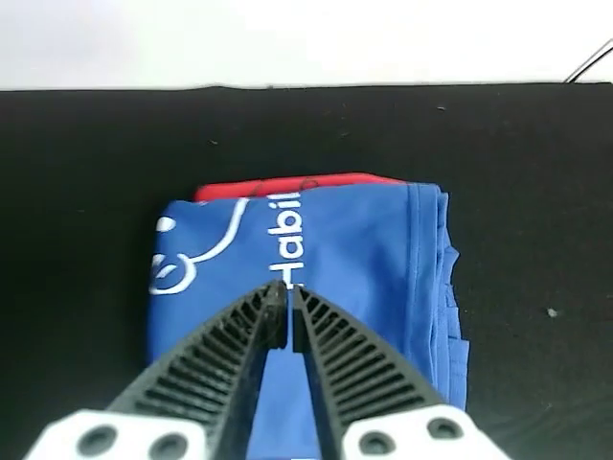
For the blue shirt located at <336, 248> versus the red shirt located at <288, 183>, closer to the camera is the blue shirt.
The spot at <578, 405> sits 31.0 centimetres from the camera.
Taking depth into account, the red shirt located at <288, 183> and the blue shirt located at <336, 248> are 7.2 centimetres apart.
